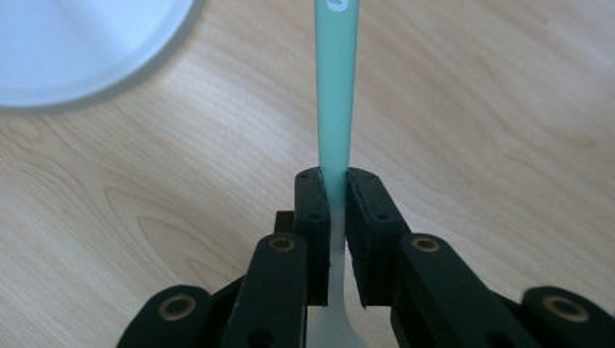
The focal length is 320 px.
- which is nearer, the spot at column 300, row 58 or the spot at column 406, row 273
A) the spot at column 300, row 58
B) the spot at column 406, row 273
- B
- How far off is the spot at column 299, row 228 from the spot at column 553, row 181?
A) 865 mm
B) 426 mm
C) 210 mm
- C
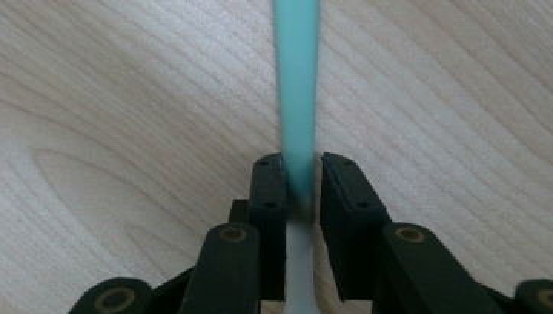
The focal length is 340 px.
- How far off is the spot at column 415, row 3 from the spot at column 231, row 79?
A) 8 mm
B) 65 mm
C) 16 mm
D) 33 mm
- B
